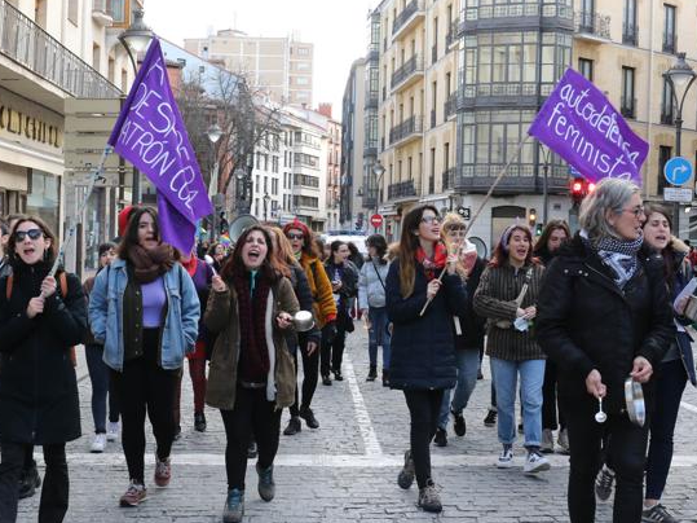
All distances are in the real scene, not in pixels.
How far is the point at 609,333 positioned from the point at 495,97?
139ft

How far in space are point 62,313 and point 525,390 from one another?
11.7 ft

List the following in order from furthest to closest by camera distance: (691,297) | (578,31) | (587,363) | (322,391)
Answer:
(578,31) > (322,391) > (691,297) > (587,363)

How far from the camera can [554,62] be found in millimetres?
45471

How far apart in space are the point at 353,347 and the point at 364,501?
11.0 metres

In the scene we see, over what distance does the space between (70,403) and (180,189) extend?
6.55ft

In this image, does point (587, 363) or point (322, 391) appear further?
point (322, 391)

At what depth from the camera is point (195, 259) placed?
28.8 ft

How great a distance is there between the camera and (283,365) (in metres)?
6.25

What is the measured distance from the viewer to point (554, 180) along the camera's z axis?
46224 millimetres

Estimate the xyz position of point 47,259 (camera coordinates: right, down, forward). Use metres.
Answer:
(-1.56, -0.01, 5.44)

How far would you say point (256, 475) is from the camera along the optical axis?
7.28 meters

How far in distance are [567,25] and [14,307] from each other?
142 ft

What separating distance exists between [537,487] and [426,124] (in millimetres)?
49580

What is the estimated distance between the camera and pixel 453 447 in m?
8.37

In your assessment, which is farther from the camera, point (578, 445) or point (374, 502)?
point (374, 502)

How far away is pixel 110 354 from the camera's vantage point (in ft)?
20.6

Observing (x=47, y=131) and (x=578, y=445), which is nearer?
(x=578, y=445)

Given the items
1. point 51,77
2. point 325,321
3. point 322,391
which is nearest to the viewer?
point 325,321

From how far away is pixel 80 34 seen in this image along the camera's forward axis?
26336 mm

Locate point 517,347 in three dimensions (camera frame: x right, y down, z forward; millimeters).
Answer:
(1213, 616, 7489)

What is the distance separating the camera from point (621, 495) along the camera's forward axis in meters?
4.76

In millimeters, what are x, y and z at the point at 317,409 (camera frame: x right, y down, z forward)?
(-309, 1475, 10425)
